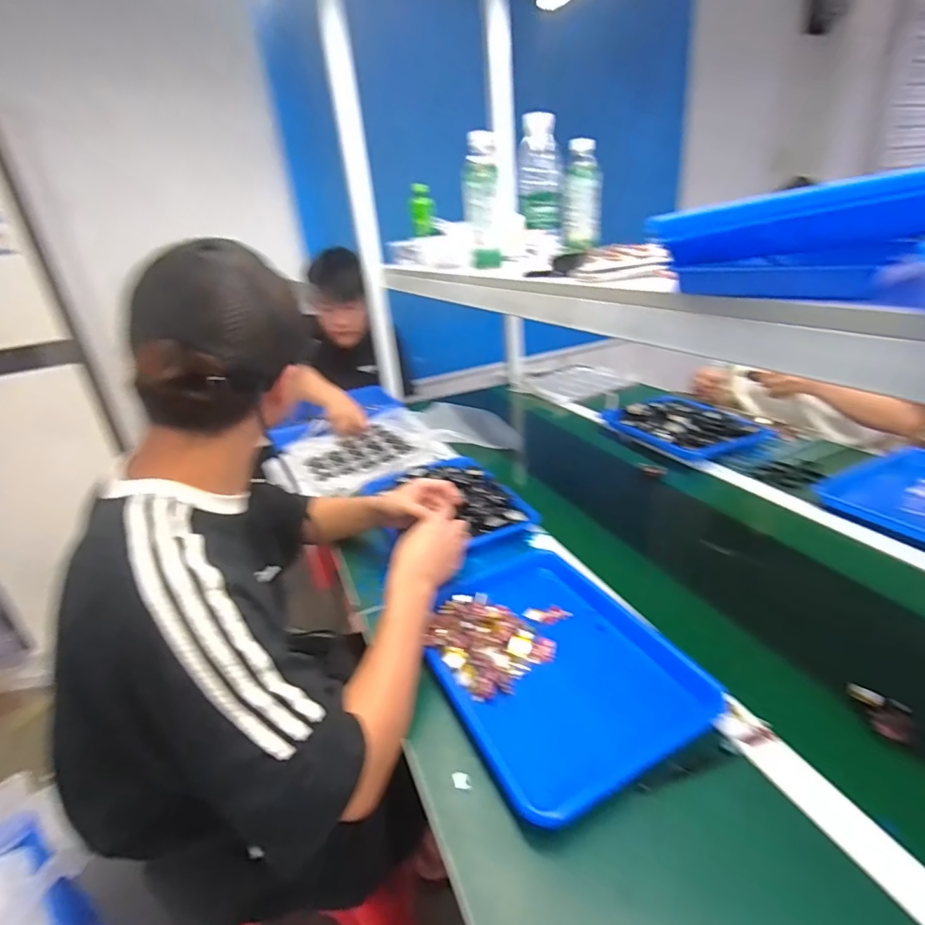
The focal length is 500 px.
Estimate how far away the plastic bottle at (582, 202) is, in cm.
102.7
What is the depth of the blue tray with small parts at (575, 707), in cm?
60.5
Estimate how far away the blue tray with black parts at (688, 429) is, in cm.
118.3
